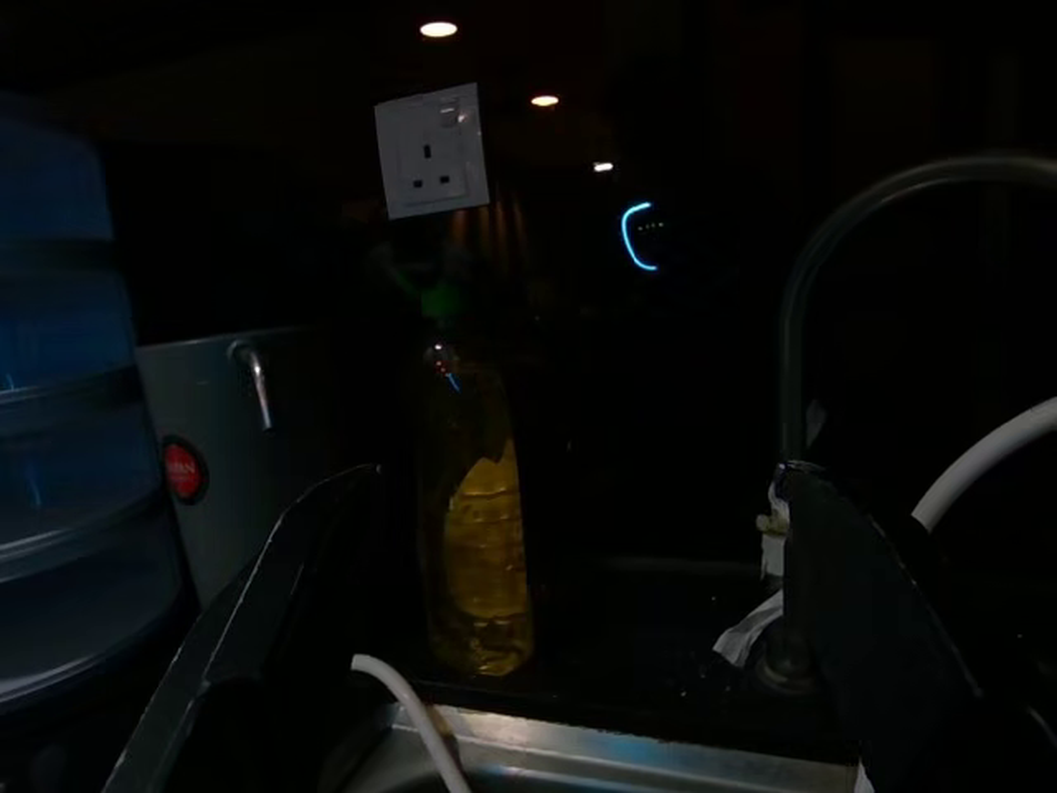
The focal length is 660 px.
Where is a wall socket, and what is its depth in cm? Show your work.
Position in the image: (431, 149)
Edge pixels: (424, 95), (440, 210)
Size in pixels = sqrt((440 - 424)^2 + (210 - 95)^2) = 116 px
Real size: about 7.9 cm
Depth = focal length * real size / size in pixels = 660 * 7.9 / 116 = 44.9 cm
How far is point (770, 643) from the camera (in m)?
0.381
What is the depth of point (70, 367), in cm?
50.5
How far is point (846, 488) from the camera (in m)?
0.089
